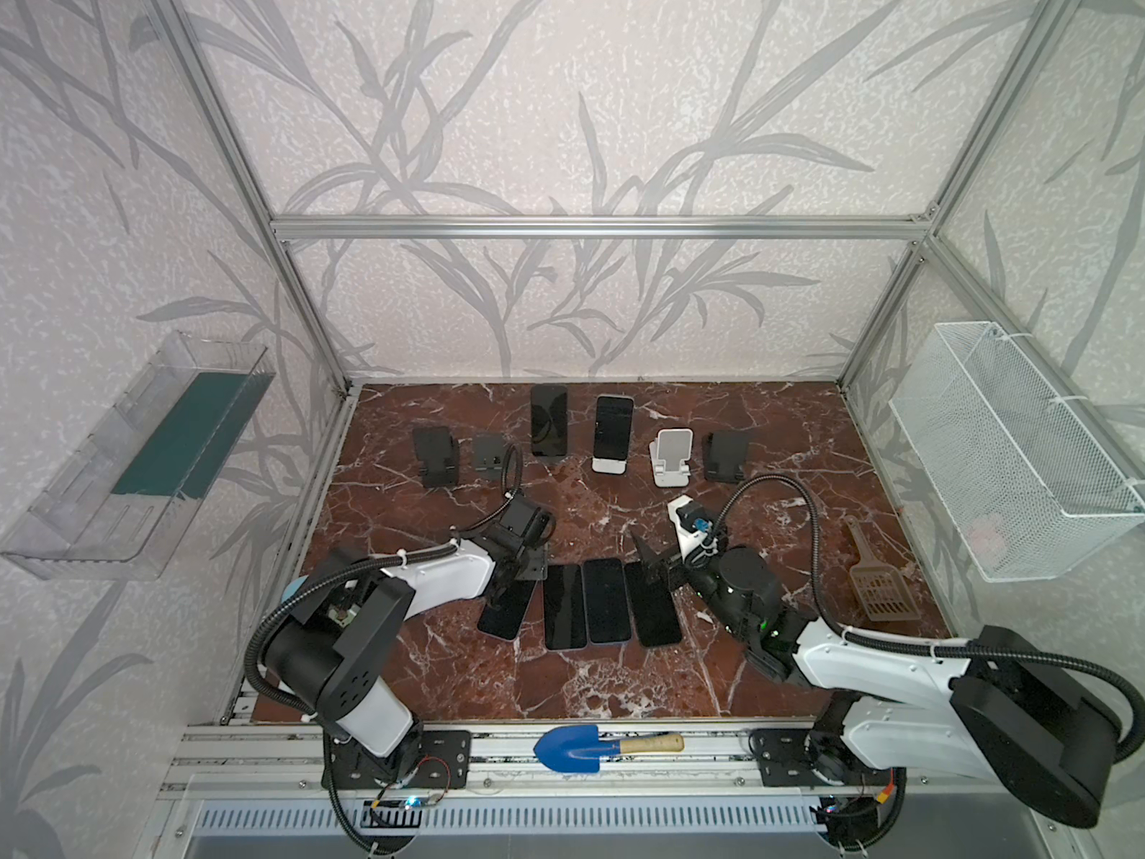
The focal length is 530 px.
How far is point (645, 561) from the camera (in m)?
0.744
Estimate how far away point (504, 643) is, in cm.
86.5
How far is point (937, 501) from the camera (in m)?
0.811
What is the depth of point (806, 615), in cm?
64.8
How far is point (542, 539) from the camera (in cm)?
79.0
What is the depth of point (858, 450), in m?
1.137
